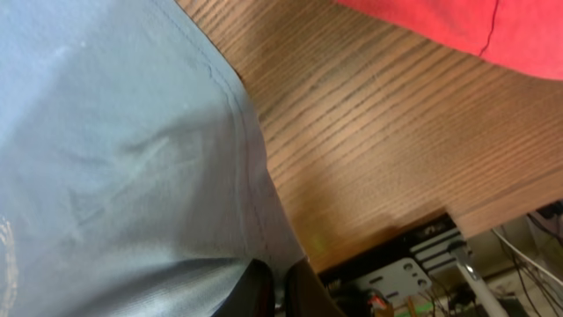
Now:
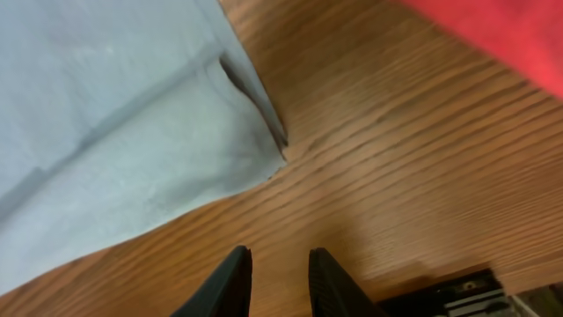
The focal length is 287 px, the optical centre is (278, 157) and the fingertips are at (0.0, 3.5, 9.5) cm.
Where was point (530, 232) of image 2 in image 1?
[474, 174]
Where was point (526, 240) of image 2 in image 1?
[472, 182]
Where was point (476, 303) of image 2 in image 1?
[438, 244]
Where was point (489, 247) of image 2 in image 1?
[441, 193]
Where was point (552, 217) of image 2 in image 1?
[491, 158]
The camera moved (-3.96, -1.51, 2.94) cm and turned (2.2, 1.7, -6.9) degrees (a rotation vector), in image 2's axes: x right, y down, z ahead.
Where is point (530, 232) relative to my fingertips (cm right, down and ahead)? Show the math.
In image 1: (474, 174)
Lens distortion: small
With the camera's turn undone = (474, 174) rotated by (-2.2, -1.7, 6.9) degrees = (459, 207)
Shift in x = 459 - 530 = -71 px
Pixels from centre = 459 - 278 = 181 px
Depth = (focal length · move right - pixels from centre · move ahead) / shift = (287 · (-3.96) - 181 · 2.94) / (-71) = (-1136.52 - 532.14) / (-71) = -1668.66 / (-71) = 23.5 cm
Right of the camera ≈ 21.0 cm
Down from the camera ≈ 6.2 cm
Offset = (right, down, depth) - fingertips = (21.0, 6.2, 23.5) - (0.0, 3.5, 9.5) = (21.0, 2.7, 14.0) cm
Between the fingers? no
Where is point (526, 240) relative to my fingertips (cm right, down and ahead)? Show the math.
In image 1: (472, 182)
Lens distortion: small
With the camera's turn undone = (472, 182) rotated by (-2.2, -1.7, 6.9) degrees = (456, 215)
Shift in x = 456 - 526 = -70 px
Pixels from centre = 456 - 278 = 178 px
Depth = (focal length · move right - pixels from centre · move ahead) / shift = (287 · (-3.96) - 178 · 2.94) / (-70) = (-1136.52 - 523.32) / (-70) = -1659.84 / (-70) = 23.7 cm
Right of the camera ≈ 20.8 cm
Down from the camera ≈ 7.0 cm
Offset = (right, down, depth) - fingertips = (20.8, 7.0, 23.7) - (0.0, 3.5, 9.5) = (20.8, 3.5, 14.2) cm
Between the fingers? no
